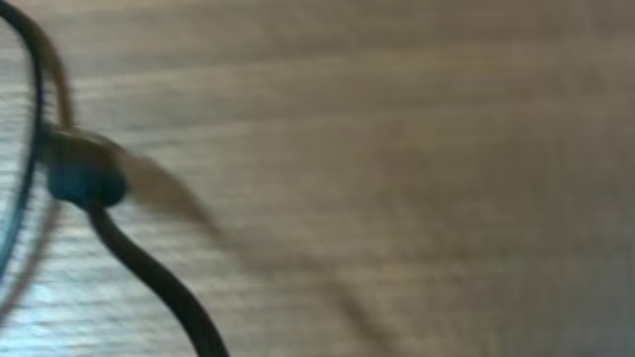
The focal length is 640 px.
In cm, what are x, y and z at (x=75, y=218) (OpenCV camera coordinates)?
(-5.3, 0.9, 13.5)

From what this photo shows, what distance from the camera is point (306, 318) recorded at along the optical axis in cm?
13.4

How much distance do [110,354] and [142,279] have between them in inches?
0.72

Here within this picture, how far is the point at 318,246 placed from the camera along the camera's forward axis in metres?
0.138

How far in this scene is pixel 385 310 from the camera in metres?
0.136

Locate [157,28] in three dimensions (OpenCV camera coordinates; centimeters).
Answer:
(-3.7, -3.4, 14.5)

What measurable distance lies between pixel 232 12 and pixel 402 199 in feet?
0.187

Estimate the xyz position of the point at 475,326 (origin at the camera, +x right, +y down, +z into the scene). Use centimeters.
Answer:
(3.3, 3.2, 13.7)

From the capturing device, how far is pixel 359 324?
0.135 metres

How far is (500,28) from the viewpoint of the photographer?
0.493 ft

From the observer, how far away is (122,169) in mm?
138

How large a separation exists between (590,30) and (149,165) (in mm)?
103

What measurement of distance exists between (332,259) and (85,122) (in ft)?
0.206

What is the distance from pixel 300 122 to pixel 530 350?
69 millimetres

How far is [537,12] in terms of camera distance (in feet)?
0.498

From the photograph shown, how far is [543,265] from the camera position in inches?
5.53

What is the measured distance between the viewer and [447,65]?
5.82 inches

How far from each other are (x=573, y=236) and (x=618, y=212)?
0.011m
